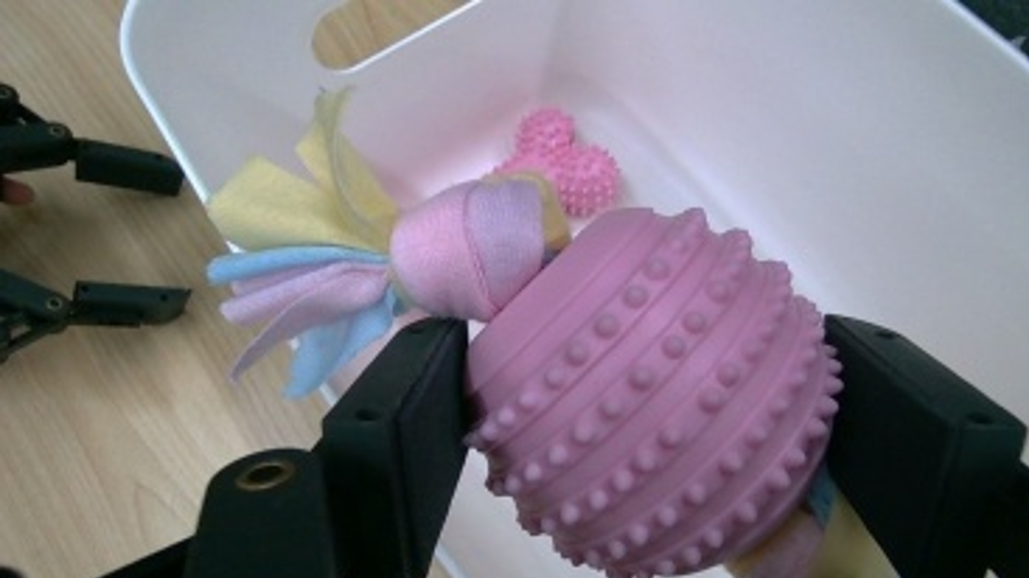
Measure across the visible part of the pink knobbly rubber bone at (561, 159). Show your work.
Physical span ≈ 5.4 cm
Edge pixels: (517, 135), (617, 191)
Apparent span = √((617 - 517)² + (191 - 135)²) = 115 px
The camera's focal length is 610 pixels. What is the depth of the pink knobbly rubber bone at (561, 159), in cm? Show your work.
Distance from the camera = focal length · physical span / apparent span = 610 · 5.4 / 115 = 28.6 cm
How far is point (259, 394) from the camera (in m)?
0.272
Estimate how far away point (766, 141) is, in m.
0.246
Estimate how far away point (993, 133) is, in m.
0.170
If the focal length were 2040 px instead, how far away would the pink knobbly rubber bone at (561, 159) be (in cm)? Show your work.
Distance from the camera = focal length · physical span / apparent span = 2040 · 5.4 / 115 = 95.8 cm
